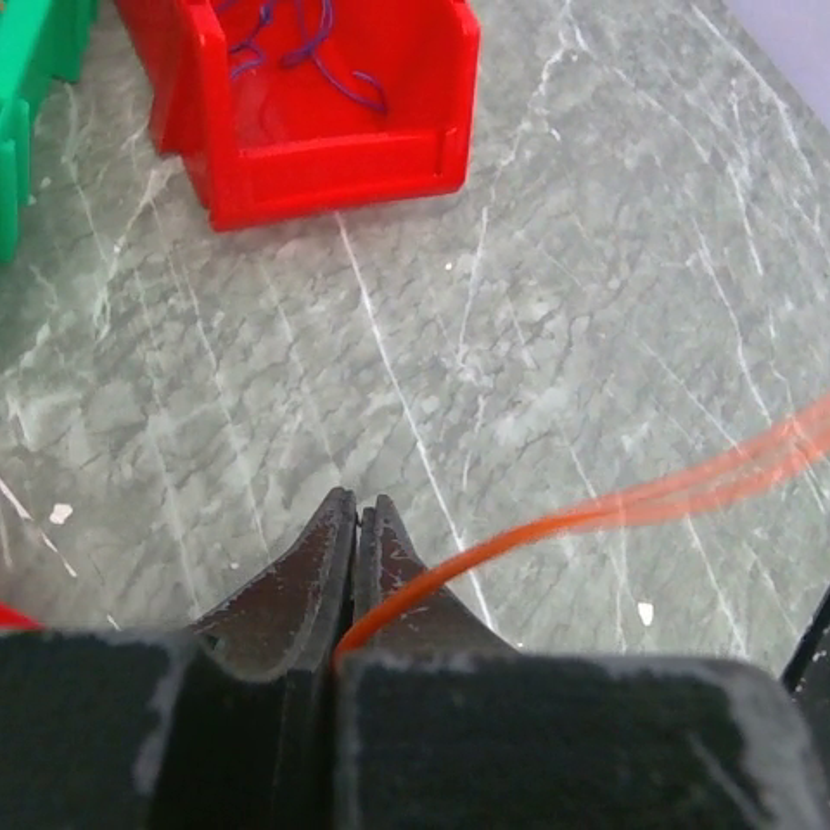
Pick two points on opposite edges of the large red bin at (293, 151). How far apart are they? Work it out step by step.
Real size ≈ 13.1 cm
Edge pixels: (151, 114), (471, 114)
Size in the image = 471 − 151 = 320 px
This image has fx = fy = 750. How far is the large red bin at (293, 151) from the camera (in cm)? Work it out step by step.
Depth = focal length × real size ÷ size in the image = 750 × 13.1 ÷ 320 = 30.7 cm
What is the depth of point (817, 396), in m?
0.438
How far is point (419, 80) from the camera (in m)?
0.328
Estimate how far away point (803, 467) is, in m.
0.411
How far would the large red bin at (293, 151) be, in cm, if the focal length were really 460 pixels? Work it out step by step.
Depth = focal length × real size ÷ size in the image = 460 × 13.1 ÷ 320 = 18.8 cm
